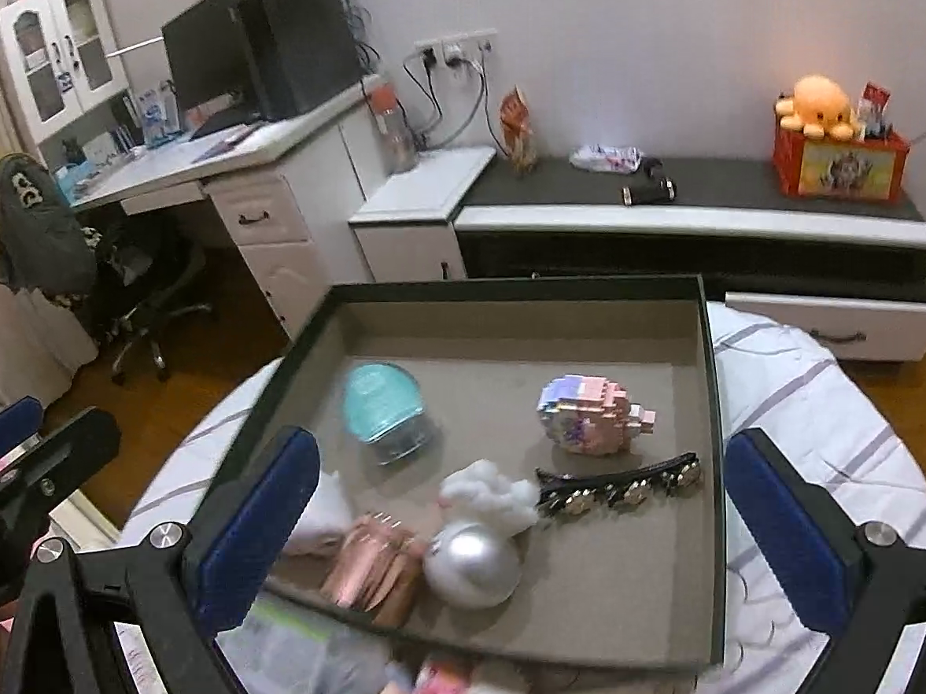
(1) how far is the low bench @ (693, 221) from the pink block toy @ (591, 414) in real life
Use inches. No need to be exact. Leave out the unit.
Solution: 33
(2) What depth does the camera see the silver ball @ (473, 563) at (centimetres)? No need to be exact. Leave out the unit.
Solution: 20
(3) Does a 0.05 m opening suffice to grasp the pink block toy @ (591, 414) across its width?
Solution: No.
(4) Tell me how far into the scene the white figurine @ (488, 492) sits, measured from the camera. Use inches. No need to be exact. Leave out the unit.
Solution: 8
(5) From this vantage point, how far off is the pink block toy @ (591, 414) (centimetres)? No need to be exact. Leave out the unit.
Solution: 25
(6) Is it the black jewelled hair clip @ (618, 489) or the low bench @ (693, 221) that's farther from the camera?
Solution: low bench
